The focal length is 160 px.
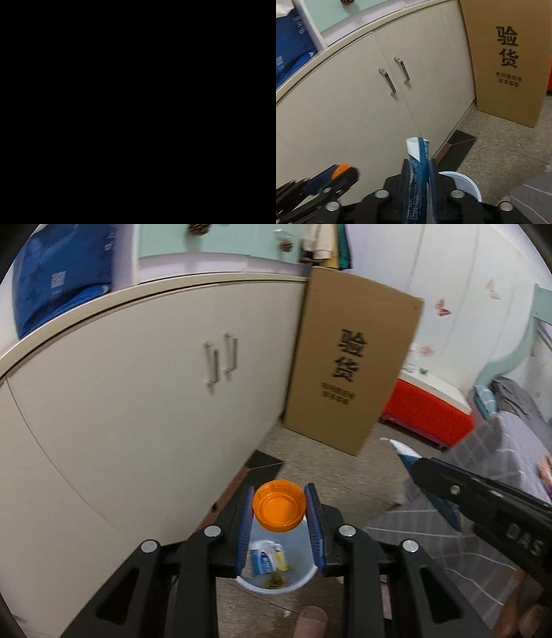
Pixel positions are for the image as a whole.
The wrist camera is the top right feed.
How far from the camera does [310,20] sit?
35.1 centimetres

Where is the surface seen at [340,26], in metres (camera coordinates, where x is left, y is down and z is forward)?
(0.240, -0.283, 0.431)

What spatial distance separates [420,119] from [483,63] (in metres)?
0.478

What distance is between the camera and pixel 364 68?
17.03 inches

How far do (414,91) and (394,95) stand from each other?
0.096 metres

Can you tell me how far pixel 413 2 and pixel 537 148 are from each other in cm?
99.3

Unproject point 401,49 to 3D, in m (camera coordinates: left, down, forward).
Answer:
(0.044, -0.208, 0.504)

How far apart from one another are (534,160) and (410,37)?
2.791 ft

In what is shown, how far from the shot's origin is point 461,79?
2.791ft

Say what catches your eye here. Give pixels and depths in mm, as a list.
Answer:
- blue wrapper (417,197): 96 mm
- cabinet (356,109): 447 mm
- white bin (466,185): 527 mm

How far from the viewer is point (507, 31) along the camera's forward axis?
1.868 ft

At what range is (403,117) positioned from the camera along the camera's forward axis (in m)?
0.603

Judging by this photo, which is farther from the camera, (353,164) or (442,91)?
(442,91)

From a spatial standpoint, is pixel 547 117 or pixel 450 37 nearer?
pixel 450 37

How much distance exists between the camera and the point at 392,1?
52.1 centimetres

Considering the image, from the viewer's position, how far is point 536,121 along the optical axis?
0.755 metres

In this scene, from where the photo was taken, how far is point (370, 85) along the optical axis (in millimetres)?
459

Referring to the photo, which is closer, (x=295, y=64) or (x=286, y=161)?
(x=286, y=161)
